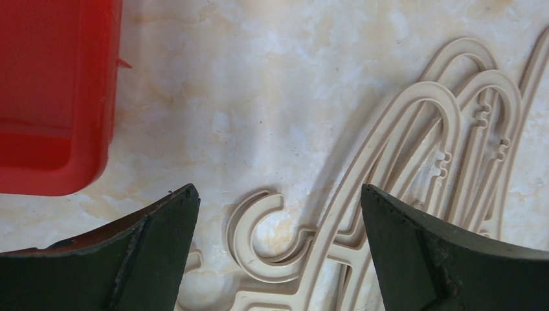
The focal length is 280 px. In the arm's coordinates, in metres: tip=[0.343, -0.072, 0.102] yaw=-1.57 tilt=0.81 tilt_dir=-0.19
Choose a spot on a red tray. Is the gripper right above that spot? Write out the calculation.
Red tray: at (59, 35)
Where the gripper would land: (258, 170)
Gap right in the picture ≈ -0.139 m
Gap up in the picture ≈ 0.098 m
Picture right, in the arm's axes = (cos(yaw), sin(yaw)) = (cos(-1.57), sin(-1.57)) = (0.001, -1.000)
Picture up, in the arm's axes = (-sin(yaw), cos(yaw)) = (1.000, 0.001)
Move = gap right * picture right + gap up * picture up = -0.139 * (0.001, -1.000) + 0.098 * (1.000, 0.001) = (0.098, 0.139) m
Goal = tip + move = (0.343, -0.072) + (0.098, 0.139) = (0.441, 0.067) m
Distance to move = sqrt(0.098^2 + 0.139^2) = 0.170 m
Lined up (within 0.02 m)? 0.170 >= 0.02, so no
